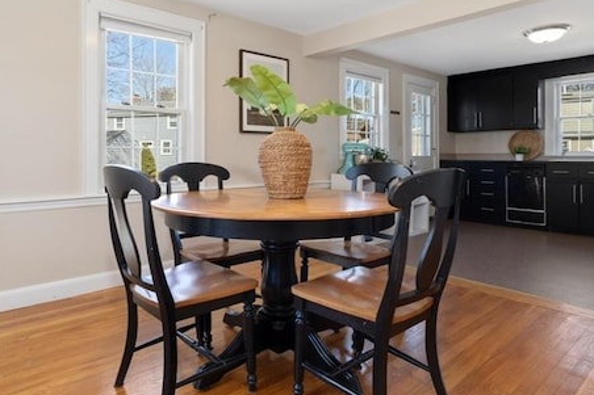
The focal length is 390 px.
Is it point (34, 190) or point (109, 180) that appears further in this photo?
point (34, 190)

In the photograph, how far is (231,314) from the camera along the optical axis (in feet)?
7.42

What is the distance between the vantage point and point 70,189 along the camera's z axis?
2.72 metres

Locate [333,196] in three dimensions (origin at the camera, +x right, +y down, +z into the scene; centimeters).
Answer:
(18, -1, 212)

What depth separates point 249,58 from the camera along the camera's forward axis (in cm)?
375

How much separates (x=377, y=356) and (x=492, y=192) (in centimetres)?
552

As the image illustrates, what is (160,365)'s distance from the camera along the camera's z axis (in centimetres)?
190

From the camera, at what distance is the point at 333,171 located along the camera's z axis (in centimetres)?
484

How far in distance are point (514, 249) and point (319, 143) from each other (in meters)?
2.40

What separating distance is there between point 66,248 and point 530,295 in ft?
11.0

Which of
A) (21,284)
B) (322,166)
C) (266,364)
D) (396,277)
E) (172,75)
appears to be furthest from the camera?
(322,166)

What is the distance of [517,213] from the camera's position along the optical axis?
5.97 metres

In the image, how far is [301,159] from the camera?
6.32 ft

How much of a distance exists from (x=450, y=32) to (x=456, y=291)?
9.22 feet

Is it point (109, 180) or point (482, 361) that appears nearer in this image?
point (109, 180)

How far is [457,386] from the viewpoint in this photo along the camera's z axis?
72.6 inches

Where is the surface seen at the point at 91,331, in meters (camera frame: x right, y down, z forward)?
(-1.18, 0.76, 2.22)

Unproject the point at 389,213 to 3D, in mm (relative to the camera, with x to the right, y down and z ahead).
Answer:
(362, 57, 1619)

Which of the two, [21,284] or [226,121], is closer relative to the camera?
[21,284]

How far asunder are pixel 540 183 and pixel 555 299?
3.27 m

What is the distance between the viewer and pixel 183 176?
2523mm

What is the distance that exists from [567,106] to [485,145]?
1.22 metres

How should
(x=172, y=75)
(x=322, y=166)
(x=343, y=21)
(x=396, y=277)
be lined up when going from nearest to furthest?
1. (x=396, y=277)
2. (x=172, y=75)
3. (x=343, y=21)
4. (x=322, y=166)
